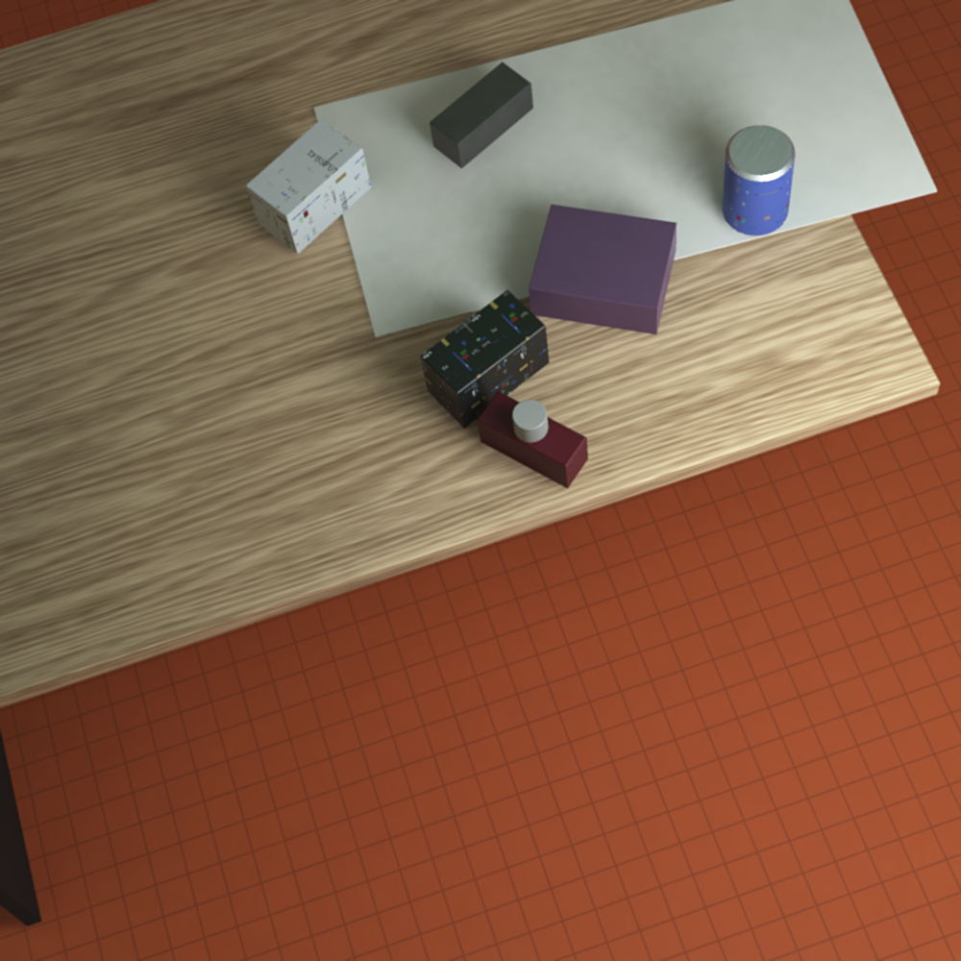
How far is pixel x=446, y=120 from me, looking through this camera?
2.08 meters.

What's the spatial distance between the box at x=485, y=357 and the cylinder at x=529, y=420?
0.09 meters.

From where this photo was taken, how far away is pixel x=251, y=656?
2.59 meters.

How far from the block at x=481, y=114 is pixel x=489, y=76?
0.06 meters.

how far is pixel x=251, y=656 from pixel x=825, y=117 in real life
1.10 meters.

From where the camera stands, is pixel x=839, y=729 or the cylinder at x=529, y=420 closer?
The cylinder at x=529, y=420.

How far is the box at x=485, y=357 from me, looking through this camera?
1.90 meters.

